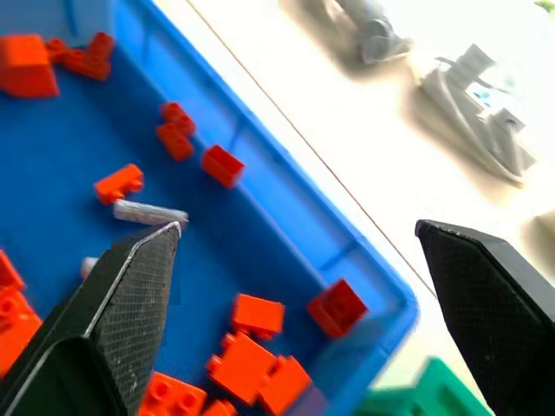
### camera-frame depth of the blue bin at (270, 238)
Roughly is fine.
26 cm

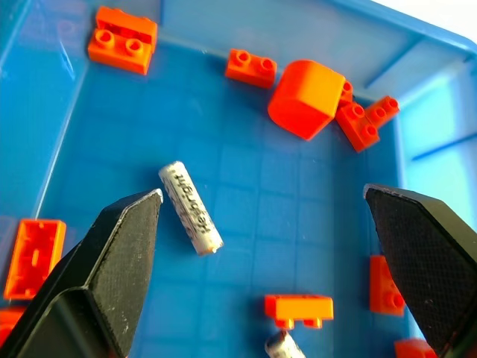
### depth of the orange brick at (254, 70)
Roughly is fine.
18 cm

